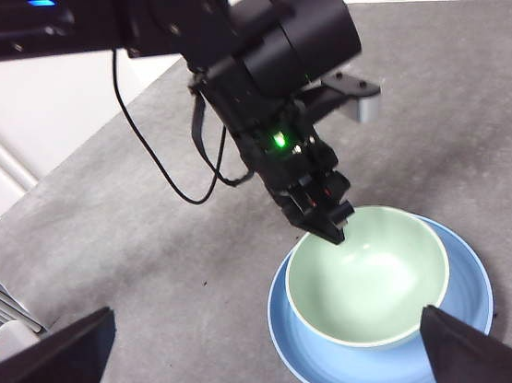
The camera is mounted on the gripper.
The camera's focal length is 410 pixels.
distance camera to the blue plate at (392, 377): 13.9 in.
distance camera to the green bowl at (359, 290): 15.9 in.
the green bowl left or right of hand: Right.
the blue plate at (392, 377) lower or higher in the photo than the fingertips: Lower.
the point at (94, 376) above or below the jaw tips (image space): Below.
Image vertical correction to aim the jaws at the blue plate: Down.
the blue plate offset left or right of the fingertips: Right by 4.1 in.
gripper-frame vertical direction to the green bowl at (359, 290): Down.
